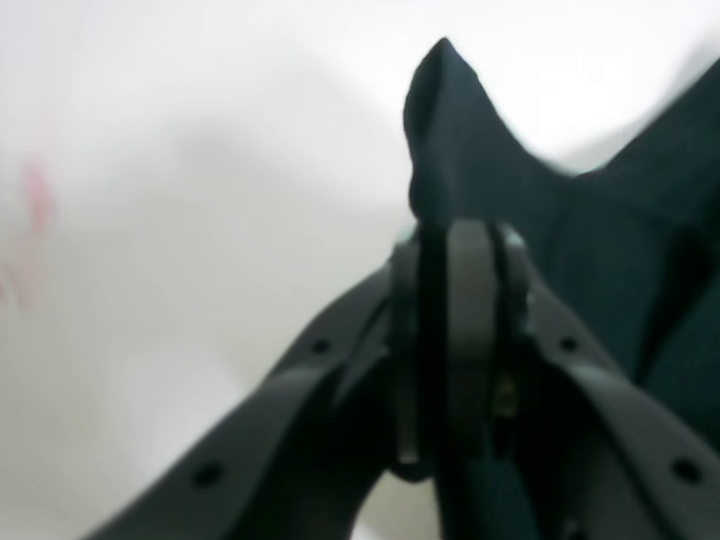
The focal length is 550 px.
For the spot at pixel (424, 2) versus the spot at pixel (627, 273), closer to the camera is the spot at pixel (627, 273).
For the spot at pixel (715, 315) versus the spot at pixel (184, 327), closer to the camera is the spot at pixel (715, 315).
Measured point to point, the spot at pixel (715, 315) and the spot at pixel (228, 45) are 229 millimeters apart.
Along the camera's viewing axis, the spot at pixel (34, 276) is 236 millimeters out.
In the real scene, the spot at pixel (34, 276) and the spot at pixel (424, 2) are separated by 198 millimeters, point to point.
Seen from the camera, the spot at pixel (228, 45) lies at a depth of 259 millimeters.
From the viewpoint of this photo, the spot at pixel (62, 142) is 253 millimeters away.
